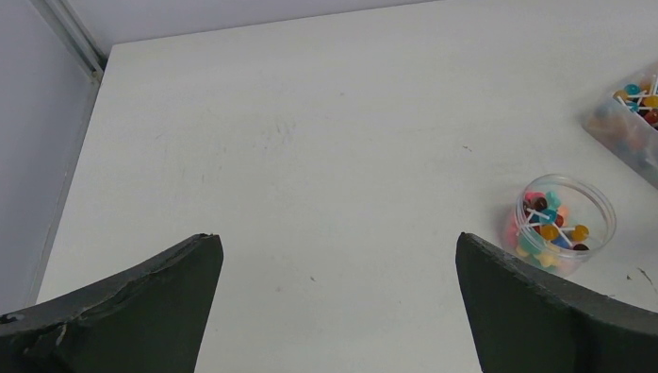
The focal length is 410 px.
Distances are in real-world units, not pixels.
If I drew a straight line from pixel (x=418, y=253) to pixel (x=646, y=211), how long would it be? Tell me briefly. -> Roughly 24.2 centimetres.
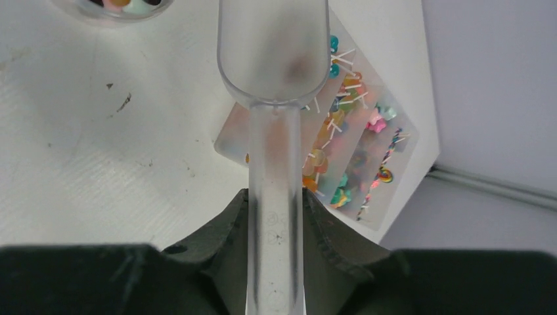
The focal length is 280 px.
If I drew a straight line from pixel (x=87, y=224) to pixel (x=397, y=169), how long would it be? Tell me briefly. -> Roughly 40.8 centimetres.
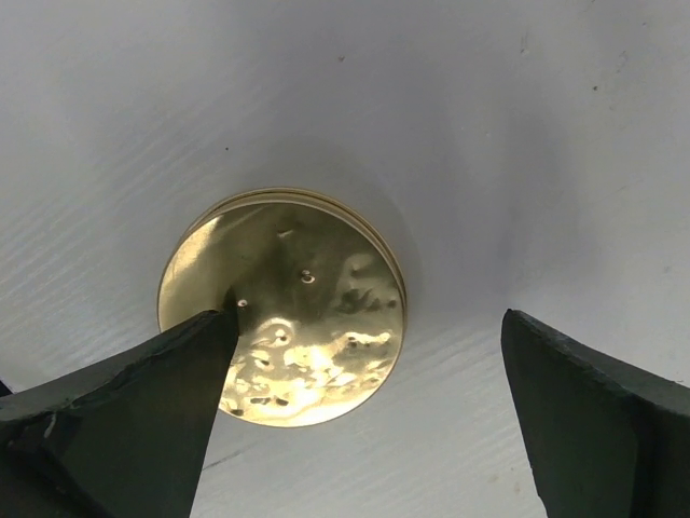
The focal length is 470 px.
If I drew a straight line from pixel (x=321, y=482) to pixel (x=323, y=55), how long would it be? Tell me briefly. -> Roughly 16.1 centimetres.
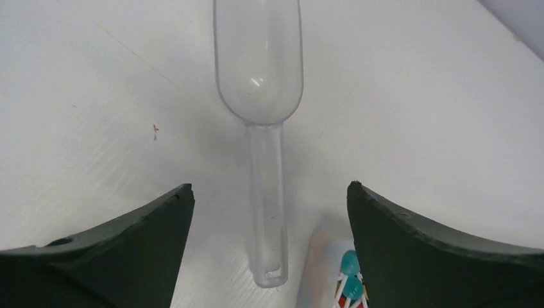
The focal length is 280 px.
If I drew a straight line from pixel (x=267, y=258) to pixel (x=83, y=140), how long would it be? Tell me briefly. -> Roughly 15.8 centimetres.
